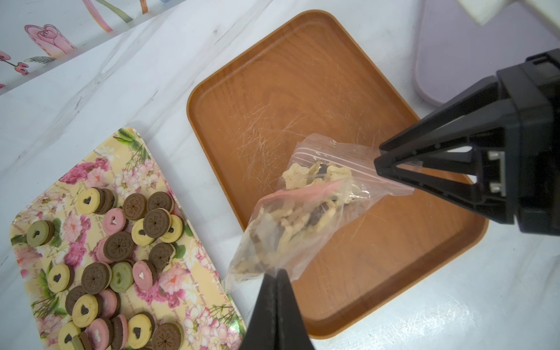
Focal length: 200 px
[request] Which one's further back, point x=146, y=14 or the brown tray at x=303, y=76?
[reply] Point x=146, y=14 lies farther out.
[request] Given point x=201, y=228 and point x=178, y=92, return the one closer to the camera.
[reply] Point x=201, y=228 is nearer the lens.
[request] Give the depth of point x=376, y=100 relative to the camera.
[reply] Roughly 0.23 m.
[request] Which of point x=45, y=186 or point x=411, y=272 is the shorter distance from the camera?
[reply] That's point x=411, y=272.
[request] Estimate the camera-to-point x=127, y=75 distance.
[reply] Around 0.29 m.
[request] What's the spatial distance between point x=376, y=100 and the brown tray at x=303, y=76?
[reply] I get 0.09 m.
